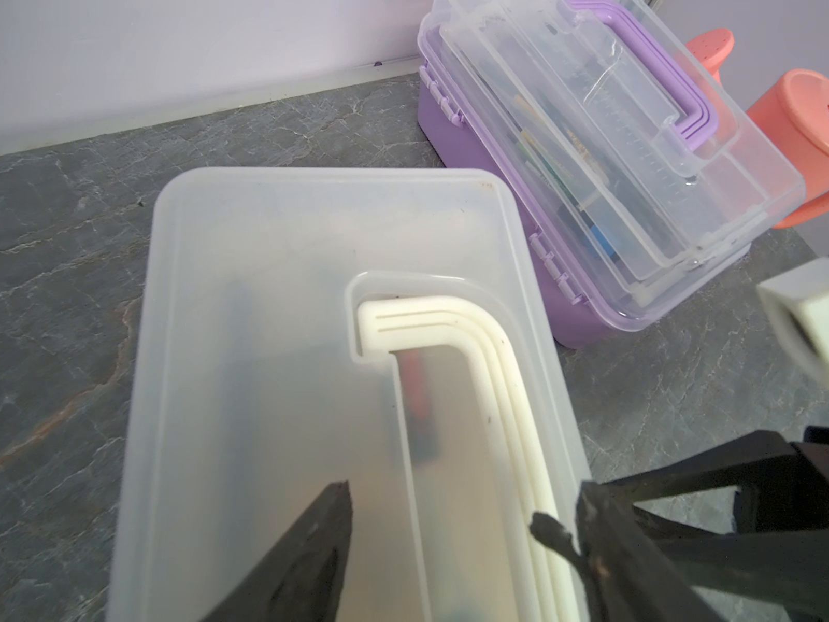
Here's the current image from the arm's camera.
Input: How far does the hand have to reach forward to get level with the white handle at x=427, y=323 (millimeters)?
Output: Roughly 47 millimeters ahead of the tips.
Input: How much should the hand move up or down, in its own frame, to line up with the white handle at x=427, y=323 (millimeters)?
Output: You'd move 26 millimeters up.
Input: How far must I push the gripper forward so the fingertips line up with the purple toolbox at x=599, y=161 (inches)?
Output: Estimated 6.1 inches.
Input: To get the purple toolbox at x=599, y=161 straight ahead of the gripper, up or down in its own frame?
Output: It's up.
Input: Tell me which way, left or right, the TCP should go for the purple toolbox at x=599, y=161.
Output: Confirmed: right.
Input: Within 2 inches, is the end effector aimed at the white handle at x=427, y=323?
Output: Yes.
